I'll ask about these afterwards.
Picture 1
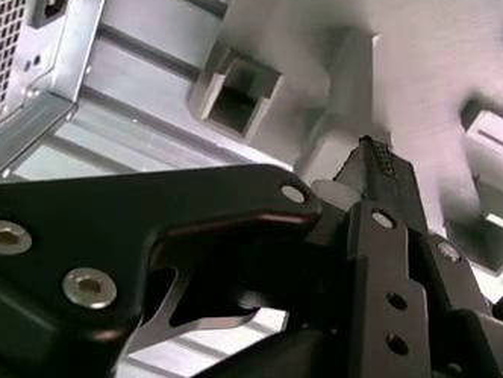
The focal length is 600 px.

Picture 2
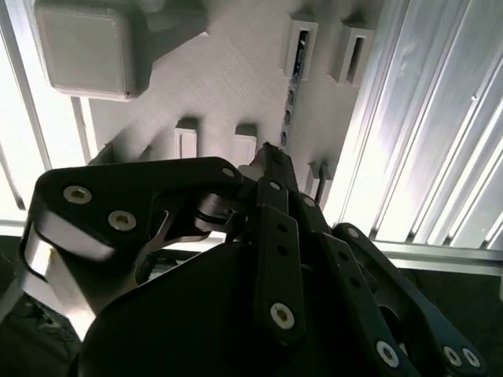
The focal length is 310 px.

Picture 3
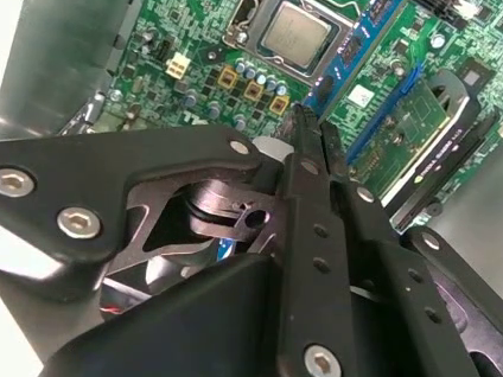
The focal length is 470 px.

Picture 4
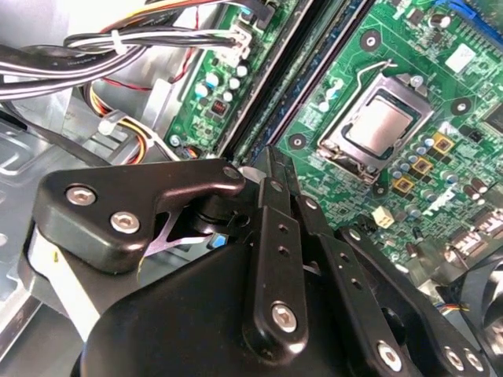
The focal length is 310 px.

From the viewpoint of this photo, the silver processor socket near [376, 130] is 20 cm away.
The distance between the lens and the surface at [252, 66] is 18 cm.
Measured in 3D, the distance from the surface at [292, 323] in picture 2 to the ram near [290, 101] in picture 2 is 19 cm.
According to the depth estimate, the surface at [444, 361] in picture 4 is 8 cm from the camera.
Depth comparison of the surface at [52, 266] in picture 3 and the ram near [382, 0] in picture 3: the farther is the ram near [382, 0] in picture 3.
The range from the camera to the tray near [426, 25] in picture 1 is 31 cm.
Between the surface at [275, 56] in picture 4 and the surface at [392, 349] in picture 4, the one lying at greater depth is the surface at [275, 56] in picture 4.
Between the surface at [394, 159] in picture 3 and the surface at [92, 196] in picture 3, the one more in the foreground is the surface at [92, 196] in picture 3.
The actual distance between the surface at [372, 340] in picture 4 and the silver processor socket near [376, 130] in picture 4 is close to 16 cm.
